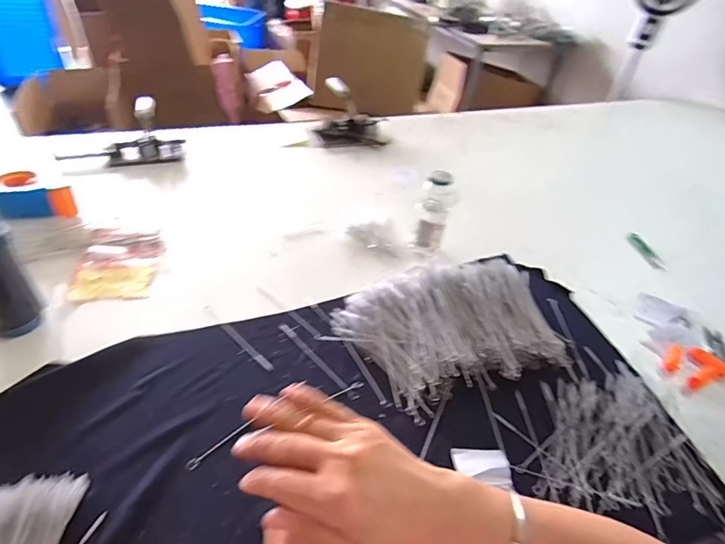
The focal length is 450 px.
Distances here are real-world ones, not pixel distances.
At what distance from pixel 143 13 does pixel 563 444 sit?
2015mm

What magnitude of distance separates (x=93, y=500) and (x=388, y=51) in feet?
6.53

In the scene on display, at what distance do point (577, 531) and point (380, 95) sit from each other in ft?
6.96

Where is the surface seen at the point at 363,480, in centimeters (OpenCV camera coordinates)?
(0.1, 12.9, 27.6)

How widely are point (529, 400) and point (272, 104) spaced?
1.74 meters

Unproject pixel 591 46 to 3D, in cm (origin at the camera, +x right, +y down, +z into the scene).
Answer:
(100.8, -99.3, 195.9)

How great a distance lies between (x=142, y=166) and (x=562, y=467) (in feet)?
3.27

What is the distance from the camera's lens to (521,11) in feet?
7.11

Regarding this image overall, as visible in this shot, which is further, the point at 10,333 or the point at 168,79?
the point at 168,79

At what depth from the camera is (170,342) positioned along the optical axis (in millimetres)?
637

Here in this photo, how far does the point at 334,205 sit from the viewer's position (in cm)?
92.4

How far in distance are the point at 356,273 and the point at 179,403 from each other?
1.090 feet

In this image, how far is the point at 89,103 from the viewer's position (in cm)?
194.2

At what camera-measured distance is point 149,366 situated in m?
0.60

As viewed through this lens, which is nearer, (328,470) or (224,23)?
(328,470)

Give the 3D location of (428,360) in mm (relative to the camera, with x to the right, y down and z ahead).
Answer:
(91, 121, 612)

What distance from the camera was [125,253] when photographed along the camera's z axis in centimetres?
75.8

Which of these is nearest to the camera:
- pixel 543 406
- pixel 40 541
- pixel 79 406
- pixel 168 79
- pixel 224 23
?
pixel 40 541

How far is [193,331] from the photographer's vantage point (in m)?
0.66

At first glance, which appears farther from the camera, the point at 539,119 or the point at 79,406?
the point at 539,119

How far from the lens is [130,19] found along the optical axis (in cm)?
172.4

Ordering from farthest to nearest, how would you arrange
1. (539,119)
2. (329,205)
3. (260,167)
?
(539,119) > (260,167) > (329,205)

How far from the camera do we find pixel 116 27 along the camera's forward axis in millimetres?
1715
